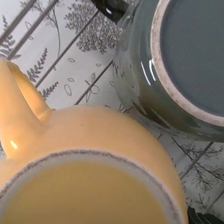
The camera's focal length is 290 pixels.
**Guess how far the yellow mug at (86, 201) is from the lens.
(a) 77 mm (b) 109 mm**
(a) 77 mm

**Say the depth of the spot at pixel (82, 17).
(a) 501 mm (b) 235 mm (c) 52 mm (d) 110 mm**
(b) 235 mm

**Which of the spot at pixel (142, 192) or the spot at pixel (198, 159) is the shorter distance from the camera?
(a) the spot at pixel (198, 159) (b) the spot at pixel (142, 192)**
(b) the spot at pixel (142, 192)

